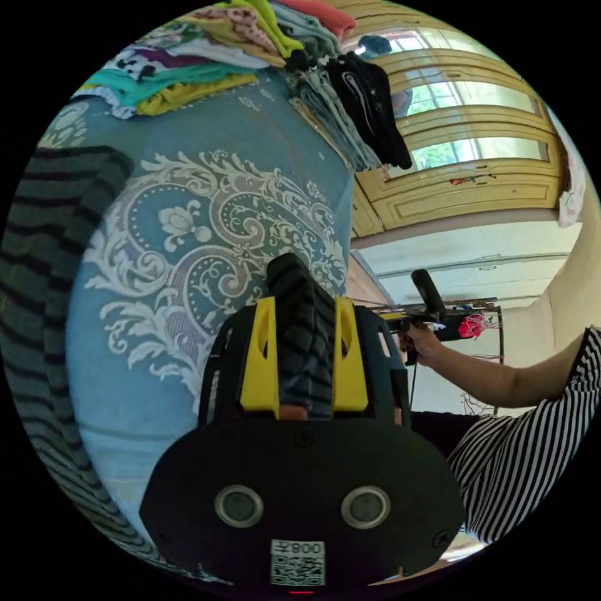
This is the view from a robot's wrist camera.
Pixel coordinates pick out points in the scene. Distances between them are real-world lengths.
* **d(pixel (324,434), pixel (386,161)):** 92.8cm
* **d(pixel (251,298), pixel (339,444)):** 25.4cm
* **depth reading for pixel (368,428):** 4.8cm
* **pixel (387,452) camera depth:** 4.1cm
